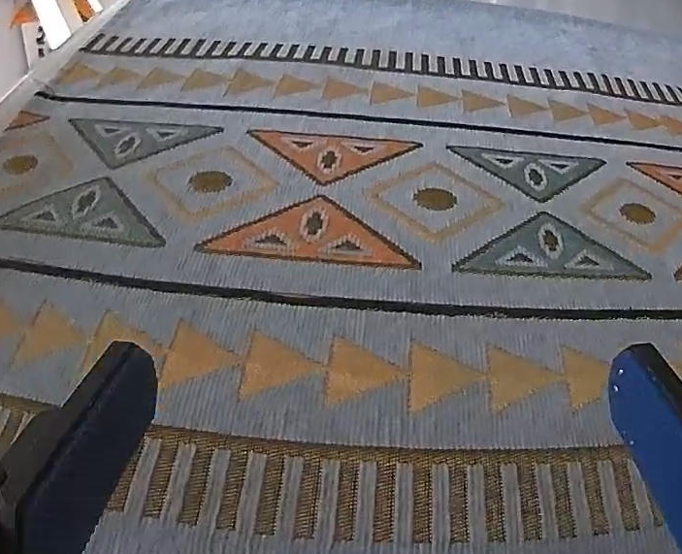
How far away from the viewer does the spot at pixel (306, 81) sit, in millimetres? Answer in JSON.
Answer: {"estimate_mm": 324}
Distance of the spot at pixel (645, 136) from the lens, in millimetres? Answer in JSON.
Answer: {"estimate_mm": 306}
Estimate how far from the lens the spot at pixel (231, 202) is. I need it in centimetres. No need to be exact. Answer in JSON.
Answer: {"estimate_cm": 25}
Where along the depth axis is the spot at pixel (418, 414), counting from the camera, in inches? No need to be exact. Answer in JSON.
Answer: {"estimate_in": 7}
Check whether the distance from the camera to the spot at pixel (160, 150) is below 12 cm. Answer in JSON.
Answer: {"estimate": false}
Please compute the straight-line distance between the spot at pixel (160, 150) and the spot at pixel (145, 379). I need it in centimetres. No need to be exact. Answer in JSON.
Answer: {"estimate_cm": 18}
